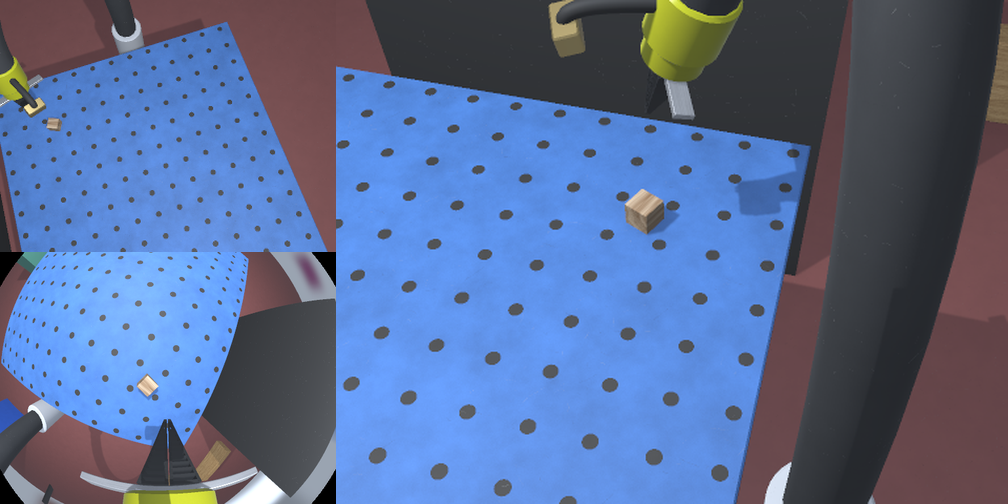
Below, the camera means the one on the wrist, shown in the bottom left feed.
what depth is the cube at pixel (147, 385) at
(in m) A rough figure will do. 0.22 meters
what depth is pixel (177, 328) at
(in m) A rough figure will do. 0.24 meters
what depth is pixel (228, 305) at
(in m) A rough figure will do. 0.26 meters
what depth is pixel (66, 438) at
(in m) A rough figure will do. 0.84 meters
